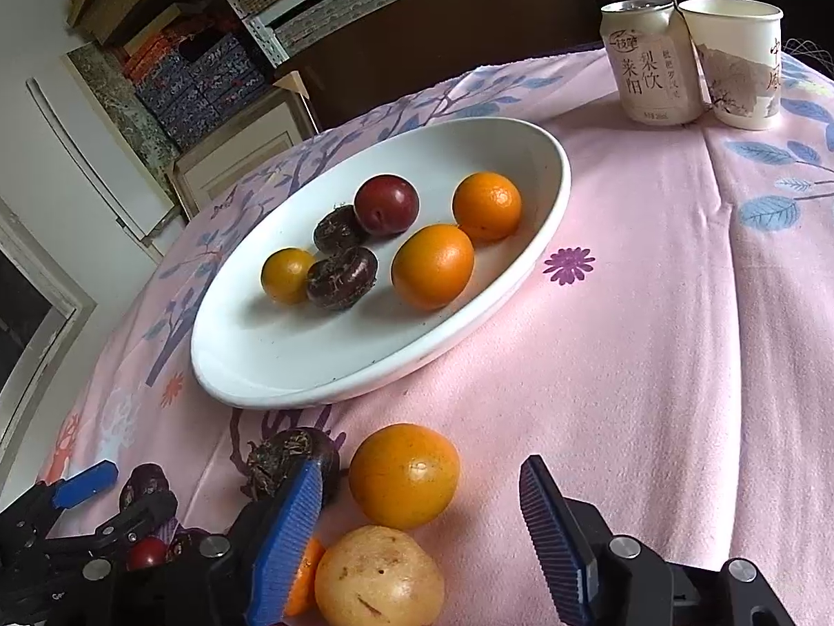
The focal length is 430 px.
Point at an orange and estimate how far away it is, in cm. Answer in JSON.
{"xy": [404, 473], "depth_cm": 13.0}
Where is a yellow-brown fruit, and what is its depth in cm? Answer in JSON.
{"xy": [380, 586], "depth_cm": 10.9}
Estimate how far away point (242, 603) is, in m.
0.064
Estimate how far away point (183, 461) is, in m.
0.238
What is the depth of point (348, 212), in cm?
27.3
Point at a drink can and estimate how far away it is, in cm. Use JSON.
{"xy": [654, 63], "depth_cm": 19.4}
